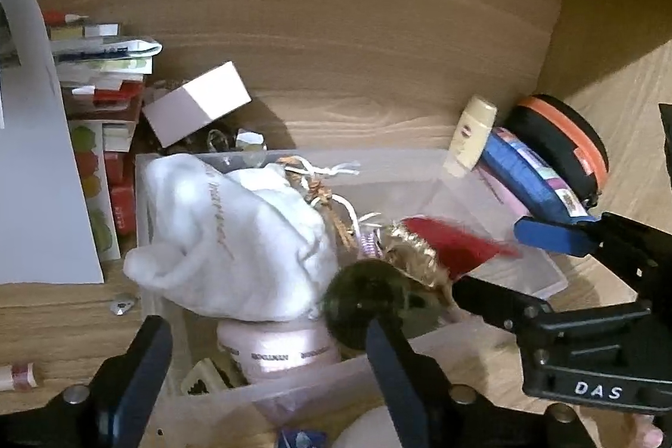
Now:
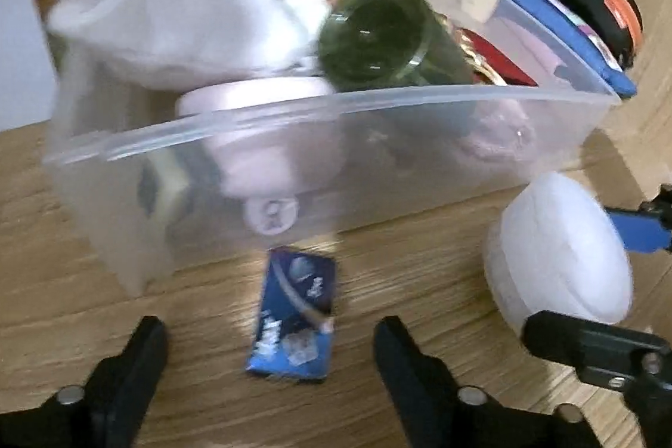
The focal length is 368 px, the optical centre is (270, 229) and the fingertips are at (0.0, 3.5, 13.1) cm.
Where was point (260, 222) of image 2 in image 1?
[275, 412]
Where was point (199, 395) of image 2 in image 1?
out of view
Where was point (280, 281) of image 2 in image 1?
out of view
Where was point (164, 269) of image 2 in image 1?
[202, 438]
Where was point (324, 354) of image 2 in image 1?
out of view
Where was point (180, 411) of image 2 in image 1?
out of view
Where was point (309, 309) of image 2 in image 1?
out of view
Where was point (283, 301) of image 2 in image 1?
out of view
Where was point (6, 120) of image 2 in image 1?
[46, 275]
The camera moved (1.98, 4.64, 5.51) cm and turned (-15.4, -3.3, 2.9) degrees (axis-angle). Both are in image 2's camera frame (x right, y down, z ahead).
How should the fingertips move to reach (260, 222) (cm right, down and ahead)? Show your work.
Same point in image 1: (275, 412)
Lens distortion: too large to triangulate
Depth ≈ 12.6 cm
Right of the camera = (x − centre x) × depth / focal length = (260 − 270) × 12.6 / 368 = -0.3 cm
Down from the camera = (y − centre y) × depth / focal length = (222 − 229) × 12.6 / 368 = -0.2 cm
From the fingertips = (right, down, depth) − fingertips = (-0.3, -0.2, 12.6) − (0.0, 3.5, 13.1) = (-0.3, -3.7, -0.5) cm
Would the fingertips close on that exact spot? no
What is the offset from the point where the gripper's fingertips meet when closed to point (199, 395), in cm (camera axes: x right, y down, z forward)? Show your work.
Same point in image 1: out of view, so can't triangulate
Depth ≈ 11.5 cm
Right of the camera ≈ -2.4 cm
Down from the camera ≈ 5.7 cm
From the fingertips = (right, down, depth) − fingertips = (-2.4, 5.7, 11.5) − (0.0, 3.5, 13.1) = (-2.4, 2.2, -1.6) cm
Would the fingertips close on that exact spot? maybe
